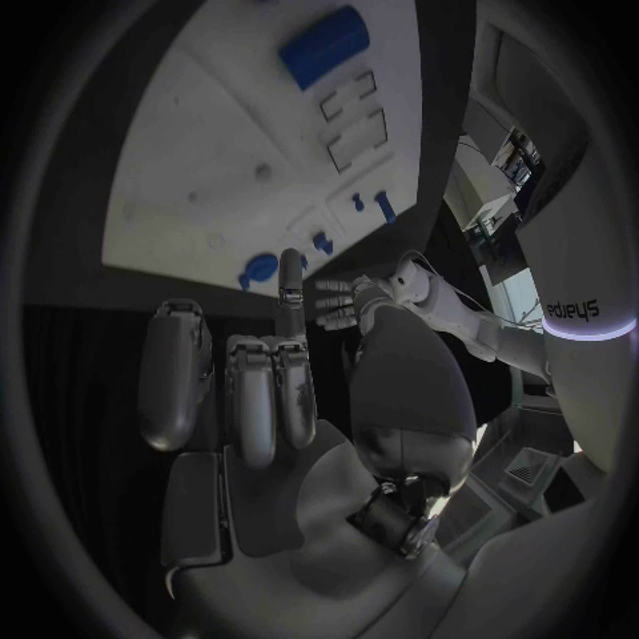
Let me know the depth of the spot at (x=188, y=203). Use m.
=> The camera is 0.14 m from the spot at (x=188, y=203).
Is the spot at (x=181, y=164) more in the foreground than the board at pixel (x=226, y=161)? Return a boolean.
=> True
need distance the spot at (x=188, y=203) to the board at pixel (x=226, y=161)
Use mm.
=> approx 52 mm
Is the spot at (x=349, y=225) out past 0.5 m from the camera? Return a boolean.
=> False
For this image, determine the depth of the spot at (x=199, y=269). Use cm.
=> 24 cm or so.
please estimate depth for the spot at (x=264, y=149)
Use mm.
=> Approximately 134 mm.
